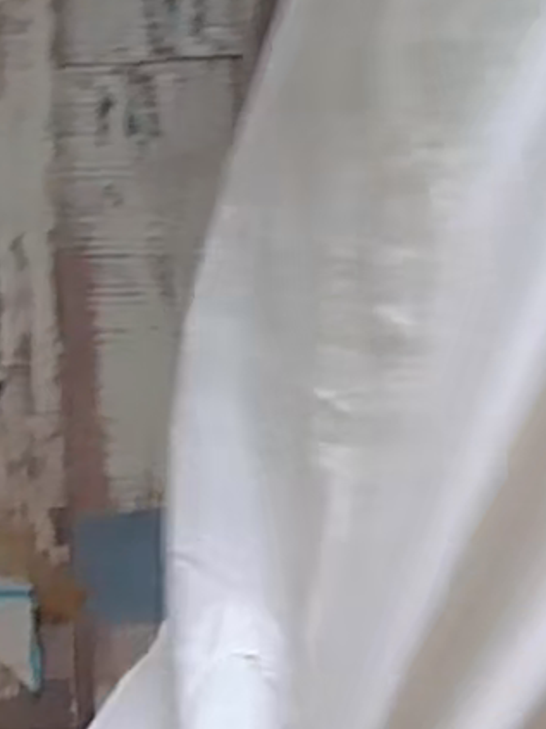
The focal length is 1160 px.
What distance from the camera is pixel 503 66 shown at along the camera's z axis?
0.515 m

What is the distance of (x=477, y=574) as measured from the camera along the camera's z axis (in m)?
0.481

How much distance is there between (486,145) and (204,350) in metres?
0.287

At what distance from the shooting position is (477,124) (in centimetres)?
51.9

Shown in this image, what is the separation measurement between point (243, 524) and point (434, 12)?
29.3cm

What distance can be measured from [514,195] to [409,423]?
4.31 inches

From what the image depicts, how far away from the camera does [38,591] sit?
100.5 centimetres

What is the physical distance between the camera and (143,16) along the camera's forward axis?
39.30 inches

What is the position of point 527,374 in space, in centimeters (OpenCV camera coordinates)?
(10.5, 0.4, 48.8)

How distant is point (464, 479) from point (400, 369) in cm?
6.9

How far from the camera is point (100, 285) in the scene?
39.51 inches

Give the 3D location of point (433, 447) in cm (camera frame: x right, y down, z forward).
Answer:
(6.8, 3.4, 50.0)

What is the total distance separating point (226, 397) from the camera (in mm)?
719

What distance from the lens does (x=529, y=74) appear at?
508mm

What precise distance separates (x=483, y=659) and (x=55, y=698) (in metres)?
0.614

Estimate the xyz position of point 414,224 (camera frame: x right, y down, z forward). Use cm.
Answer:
(6.5, -6.5, 53.9)

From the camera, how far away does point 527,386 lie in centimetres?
48.7

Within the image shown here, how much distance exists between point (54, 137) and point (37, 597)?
398 millimetres
